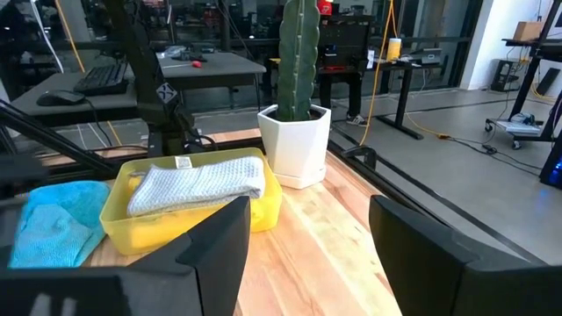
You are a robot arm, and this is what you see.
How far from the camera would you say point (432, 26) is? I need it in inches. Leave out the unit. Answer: 161
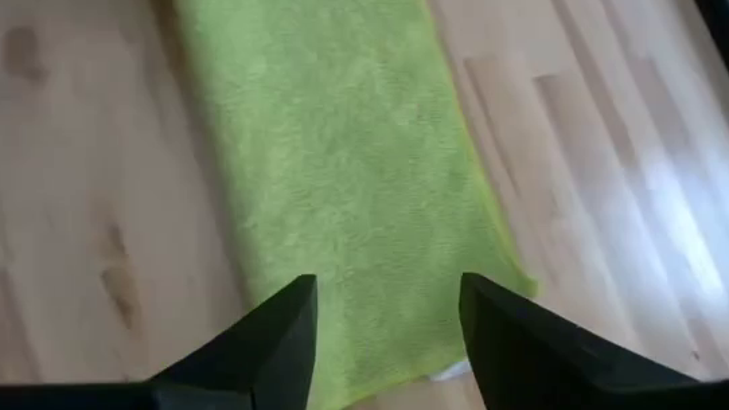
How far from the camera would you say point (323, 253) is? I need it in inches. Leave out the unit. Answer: 9
